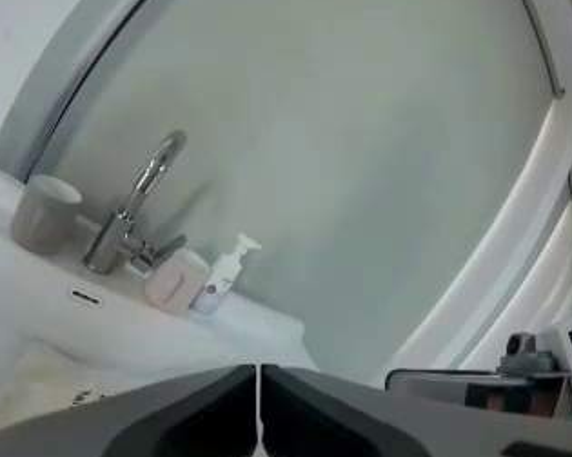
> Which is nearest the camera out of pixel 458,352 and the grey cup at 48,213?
grey cup at 48,213
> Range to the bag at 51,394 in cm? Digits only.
25.7
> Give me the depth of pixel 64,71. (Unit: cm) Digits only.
37.8
